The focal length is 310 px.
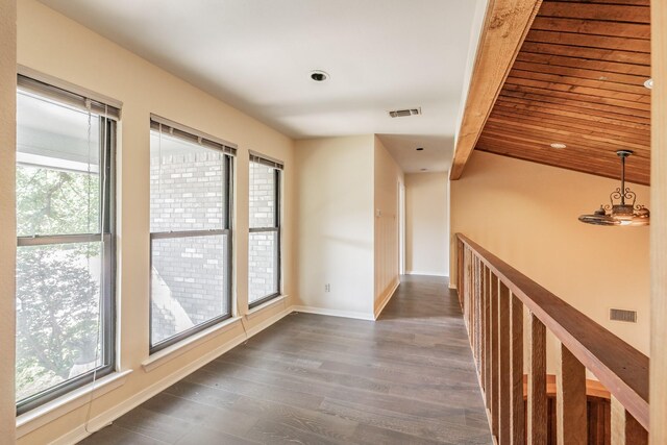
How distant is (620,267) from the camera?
4.73 meters

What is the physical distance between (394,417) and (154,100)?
2.76 meters

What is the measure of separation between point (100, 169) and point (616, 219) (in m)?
4.45

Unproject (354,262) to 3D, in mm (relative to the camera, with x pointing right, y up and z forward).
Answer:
(278, -515, 4051)

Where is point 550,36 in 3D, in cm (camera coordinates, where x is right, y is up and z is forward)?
(122, 105, 175)

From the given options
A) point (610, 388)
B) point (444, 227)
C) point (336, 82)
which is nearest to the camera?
point (610, 388)

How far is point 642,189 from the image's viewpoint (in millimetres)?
4742

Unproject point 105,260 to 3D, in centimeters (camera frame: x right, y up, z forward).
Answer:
(-147, -24, 200)

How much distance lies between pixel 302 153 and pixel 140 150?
2343 mm

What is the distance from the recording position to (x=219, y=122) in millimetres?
2926

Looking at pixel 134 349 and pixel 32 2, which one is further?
pixel 134 349

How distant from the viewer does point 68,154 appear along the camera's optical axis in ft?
6.04

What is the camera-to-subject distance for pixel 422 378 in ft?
8.13

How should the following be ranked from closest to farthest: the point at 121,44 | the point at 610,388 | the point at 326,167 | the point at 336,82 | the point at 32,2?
the point at 610,388 → the point at 32,2 → the point at 121,44 → the point at 336,82 → the point at 326,167

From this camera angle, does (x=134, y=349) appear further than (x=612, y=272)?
No

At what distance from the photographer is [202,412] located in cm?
206

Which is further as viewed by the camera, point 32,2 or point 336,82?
point 336,82

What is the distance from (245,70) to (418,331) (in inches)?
122

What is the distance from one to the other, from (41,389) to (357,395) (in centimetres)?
189

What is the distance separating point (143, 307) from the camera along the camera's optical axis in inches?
87.0

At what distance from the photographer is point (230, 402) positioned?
7.09 feet

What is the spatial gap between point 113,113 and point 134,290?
46.6 inches

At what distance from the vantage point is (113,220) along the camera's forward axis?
203 centimetres
